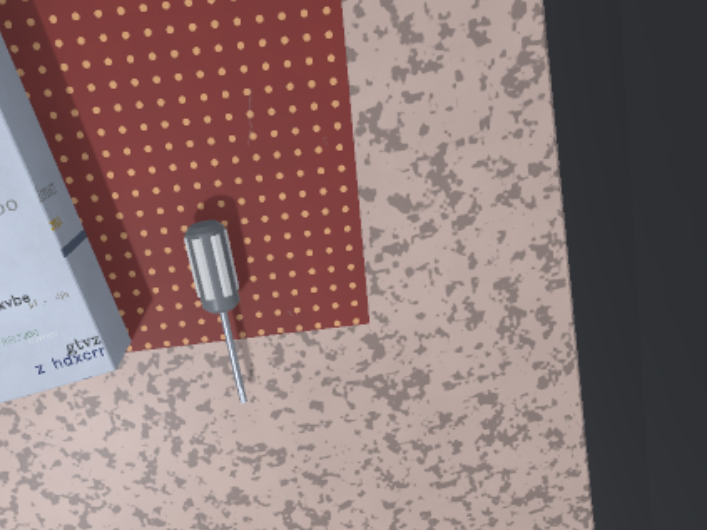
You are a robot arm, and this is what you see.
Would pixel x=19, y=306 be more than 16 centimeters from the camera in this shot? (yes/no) Yes
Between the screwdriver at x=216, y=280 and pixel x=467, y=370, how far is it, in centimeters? 16.6 centimeters
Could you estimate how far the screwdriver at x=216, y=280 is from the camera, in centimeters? 35.9 centimeters
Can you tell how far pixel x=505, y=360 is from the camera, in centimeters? 41.6 centimeters
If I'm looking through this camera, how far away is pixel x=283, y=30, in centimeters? 34.6 centimeters
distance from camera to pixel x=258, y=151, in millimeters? 362 millimeters
